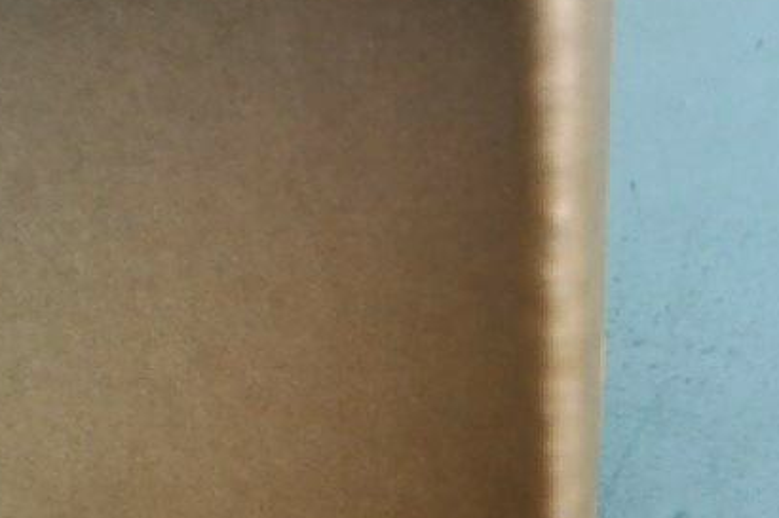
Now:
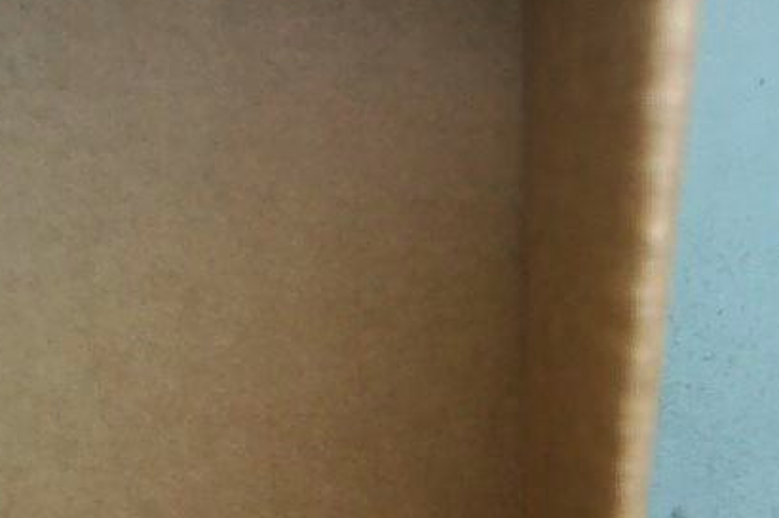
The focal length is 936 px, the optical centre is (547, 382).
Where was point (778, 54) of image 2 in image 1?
[775, 12]
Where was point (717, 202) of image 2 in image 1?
[713, 179]
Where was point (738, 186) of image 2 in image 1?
[735, 161]
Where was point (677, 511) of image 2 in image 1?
[679, 515]
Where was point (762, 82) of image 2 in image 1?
[759, 45]
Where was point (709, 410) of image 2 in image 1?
[711, 405]
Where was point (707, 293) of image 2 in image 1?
[706, 278]
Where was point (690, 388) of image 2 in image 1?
[690, 382]
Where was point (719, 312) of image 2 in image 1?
[718, 298]
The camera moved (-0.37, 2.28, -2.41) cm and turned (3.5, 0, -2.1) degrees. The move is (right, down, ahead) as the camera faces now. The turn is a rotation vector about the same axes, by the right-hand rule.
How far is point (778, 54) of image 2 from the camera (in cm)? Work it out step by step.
Match in image 1: (775, 12)
Lens distortion: small
With the camera's turn undone = (775, 12) rotated by (-3.5, 0, 2.1) degrees = (782, 85)
Shift in y = 85 - 54 = 31 px
Pixels from centre = 85 - 382 = -297 px
Depth = (focal length · move down - pixels from centre · move ahead) / shift = (936 · 2.28 - (-297) · (-2.41)) / 31 = (2134.08 - 715.77) / 31 = 1418.31 / 31 = 45.8 cm
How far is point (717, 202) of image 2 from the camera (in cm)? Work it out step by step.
Match in image 1: (713, 179)
Lens distortion: small
With the camera's turn undone = (713, 179) rotated by (-3.5, 0, 2.1) degrees = (717, 244)
Shift in y = 244 - 202 = 42 px
Pixels from centre = 244 - 382 = -138 px
Depth = (focal length · move down - pixels from centre · move ahead) / shift = (936 · 2.28 - (-138) · (-2.41)) / 42 = (2134.08 - 332.58) / 42 = 1801.5 / 42 = 42.9 cm
